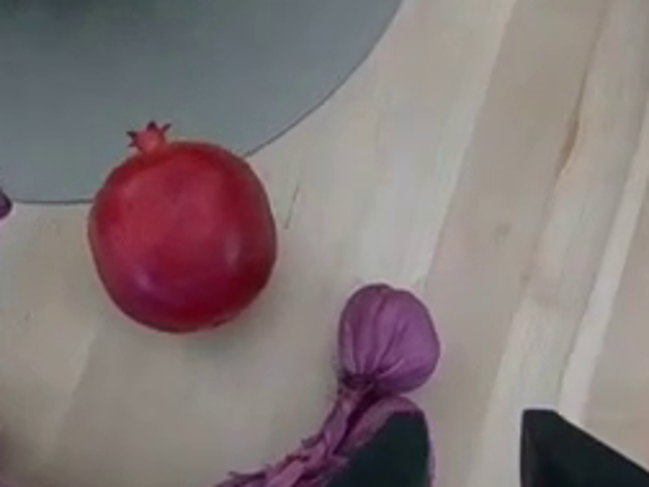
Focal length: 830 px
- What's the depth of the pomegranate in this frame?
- 332 mm
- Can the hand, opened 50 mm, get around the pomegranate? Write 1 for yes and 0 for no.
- 0
